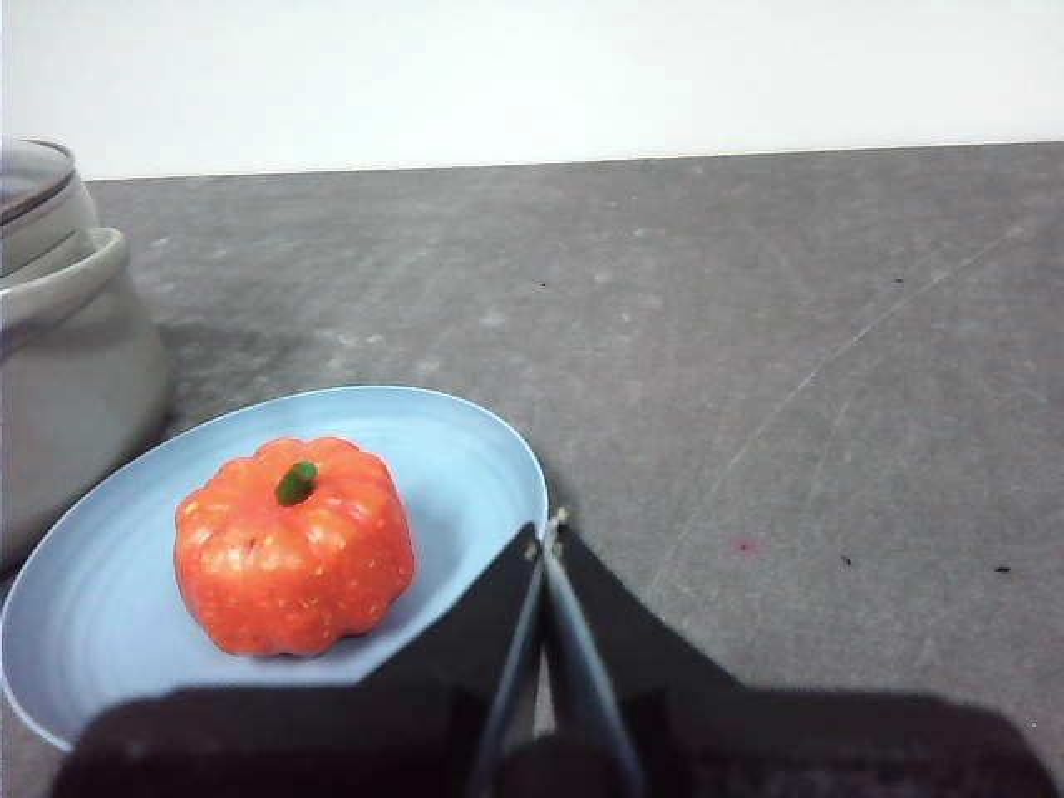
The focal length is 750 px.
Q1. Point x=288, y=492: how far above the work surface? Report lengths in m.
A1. 0.060 m

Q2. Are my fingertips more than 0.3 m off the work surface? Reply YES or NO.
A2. NO

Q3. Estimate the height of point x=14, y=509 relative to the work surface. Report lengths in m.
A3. 0.039 m

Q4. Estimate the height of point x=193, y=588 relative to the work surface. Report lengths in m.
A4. 0.043 m

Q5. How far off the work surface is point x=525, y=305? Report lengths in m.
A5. 0.000 m

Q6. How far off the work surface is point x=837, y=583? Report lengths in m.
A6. 0.000 m

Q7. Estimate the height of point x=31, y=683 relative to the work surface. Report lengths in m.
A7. 0.019 m

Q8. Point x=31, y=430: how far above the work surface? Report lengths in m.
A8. 0.065 m

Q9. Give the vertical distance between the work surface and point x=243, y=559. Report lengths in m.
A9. 0.054 m

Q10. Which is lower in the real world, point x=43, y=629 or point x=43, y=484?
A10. point x=43, y=629

